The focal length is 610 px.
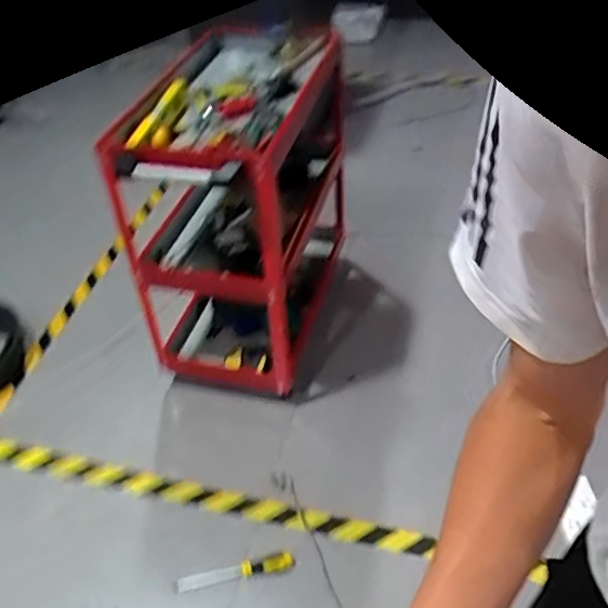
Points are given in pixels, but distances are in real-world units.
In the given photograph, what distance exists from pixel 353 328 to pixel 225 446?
48.8 cm

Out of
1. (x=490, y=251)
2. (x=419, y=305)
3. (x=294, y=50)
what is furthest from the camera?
(x=419, y=305)

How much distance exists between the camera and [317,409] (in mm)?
1516

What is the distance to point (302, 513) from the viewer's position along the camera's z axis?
130.4 centimetres

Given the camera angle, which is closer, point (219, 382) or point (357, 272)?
point (219, 382)

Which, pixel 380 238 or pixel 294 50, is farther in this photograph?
pixel 380 238

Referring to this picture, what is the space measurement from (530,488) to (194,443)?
1.129m

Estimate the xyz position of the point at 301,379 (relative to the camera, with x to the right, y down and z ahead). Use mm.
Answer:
(-7, 189, 1538)

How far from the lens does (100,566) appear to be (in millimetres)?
1260

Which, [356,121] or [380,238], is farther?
[356,121]

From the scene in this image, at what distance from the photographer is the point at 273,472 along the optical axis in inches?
54.88

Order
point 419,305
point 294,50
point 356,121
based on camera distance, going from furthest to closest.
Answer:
point 356,121 > point 419,305 > point 294,50

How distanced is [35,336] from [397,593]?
115.7 cm

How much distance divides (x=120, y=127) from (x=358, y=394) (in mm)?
844

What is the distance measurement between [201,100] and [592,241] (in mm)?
1157

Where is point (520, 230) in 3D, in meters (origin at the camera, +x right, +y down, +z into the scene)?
(0.103, -0.035, 0.290)

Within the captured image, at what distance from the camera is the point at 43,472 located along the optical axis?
1.420 m

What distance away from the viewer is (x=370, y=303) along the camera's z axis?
1.756 m

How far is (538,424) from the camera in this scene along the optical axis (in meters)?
0.410

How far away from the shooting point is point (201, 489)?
1.380 m

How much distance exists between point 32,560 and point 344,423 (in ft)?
2.412

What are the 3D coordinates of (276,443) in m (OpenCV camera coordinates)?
(-0.065, 0.327, 1.433)

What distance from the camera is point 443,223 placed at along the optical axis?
6.750 feet
